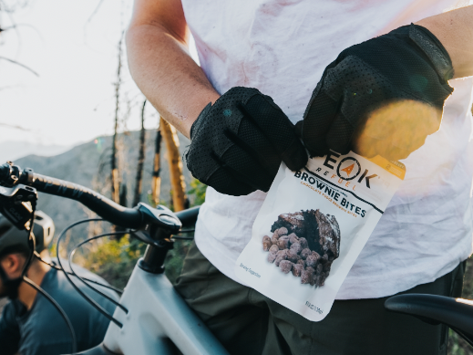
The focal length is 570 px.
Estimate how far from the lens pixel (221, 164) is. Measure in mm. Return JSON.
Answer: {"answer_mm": 485}
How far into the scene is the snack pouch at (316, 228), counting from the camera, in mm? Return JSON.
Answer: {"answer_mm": 488}
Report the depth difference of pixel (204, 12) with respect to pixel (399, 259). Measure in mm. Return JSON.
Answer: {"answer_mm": 93}
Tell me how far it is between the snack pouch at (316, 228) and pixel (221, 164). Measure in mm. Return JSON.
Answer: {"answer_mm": 97}
